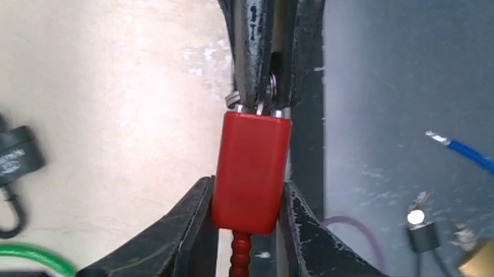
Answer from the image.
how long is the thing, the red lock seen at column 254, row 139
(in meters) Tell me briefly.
Best guess, 0.030 m.

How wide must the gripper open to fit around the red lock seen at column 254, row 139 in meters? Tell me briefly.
0.017 m or so.

